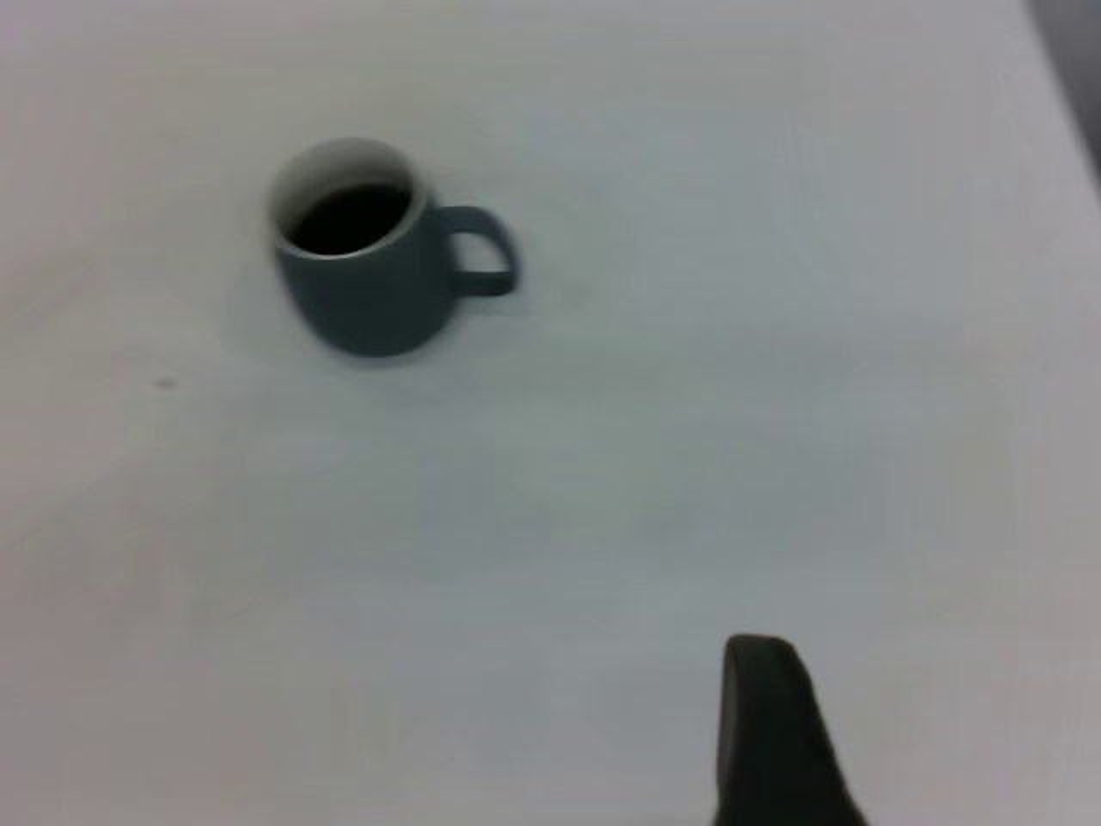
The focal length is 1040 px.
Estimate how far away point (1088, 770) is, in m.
0.448
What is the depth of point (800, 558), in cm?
50.3
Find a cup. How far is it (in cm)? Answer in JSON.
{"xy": [365, 274], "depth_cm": 50.9}
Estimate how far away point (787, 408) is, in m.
0.545
